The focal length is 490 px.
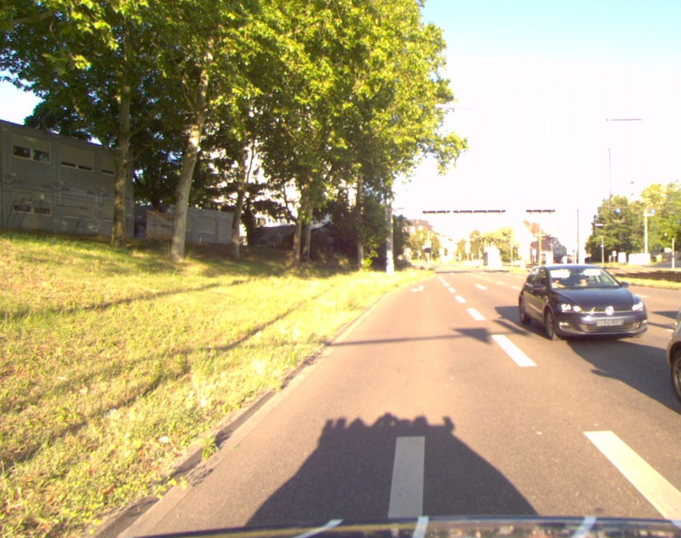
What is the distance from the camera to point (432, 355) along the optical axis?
28.6 ft

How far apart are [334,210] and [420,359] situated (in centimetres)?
4270

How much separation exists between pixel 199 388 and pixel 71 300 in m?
5.77

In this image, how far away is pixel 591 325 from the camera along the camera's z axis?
26.2ft

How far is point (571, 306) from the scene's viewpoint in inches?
329

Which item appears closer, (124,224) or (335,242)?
(124,224)

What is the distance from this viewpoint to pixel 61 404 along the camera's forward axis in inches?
238

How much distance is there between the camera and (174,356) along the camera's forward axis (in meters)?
8.51

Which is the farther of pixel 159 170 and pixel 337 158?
pixel 159 170

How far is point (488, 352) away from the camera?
877 centimetres

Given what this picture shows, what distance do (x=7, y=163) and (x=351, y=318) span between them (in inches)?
905

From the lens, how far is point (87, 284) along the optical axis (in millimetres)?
13242

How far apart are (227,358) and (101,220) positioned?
27.1m

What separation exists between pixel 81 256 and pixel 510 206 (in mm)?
32200

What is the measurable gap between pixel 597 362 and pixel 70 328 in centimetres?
872

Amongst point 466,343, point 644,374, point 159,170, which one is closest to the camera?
point 644,374

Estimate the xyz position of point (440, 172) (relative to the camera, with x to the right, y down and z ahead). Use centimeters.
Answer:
(852, -792, 3949)

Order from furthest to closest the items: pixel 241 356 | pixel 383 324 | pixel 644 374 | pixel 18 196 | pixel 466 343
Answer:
pixel 18 196 > pixel 383 324 > pixel 466 343 > pixel 241 356 > pixel 644 374

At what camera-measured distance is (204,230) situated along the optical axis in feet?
134

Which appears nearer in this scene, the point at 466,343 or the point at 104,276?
the point at 466,343

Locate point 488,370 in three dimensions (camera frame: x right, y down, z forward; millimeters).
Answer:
(2341, 1568, 7316)

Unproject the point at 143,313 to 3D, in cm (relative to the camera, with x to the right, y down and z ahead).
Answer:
(-405, 96, 1150)

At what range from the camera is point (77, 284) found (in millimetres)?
13138
